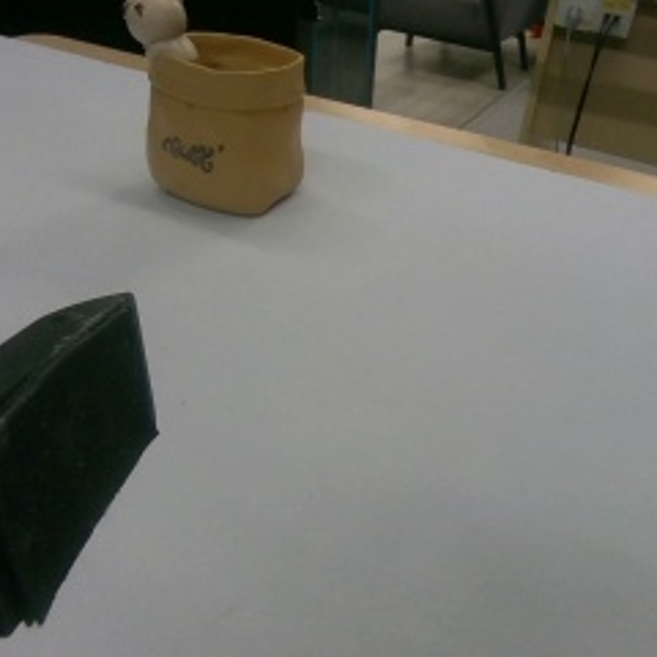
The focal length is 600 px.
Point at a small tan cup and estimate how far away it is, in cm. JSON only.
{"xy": [225, 160], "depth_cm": 30.5}
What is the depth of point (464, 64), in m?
3.70
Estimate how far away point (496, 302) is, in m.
0.28
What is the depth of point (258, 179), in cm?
31.6
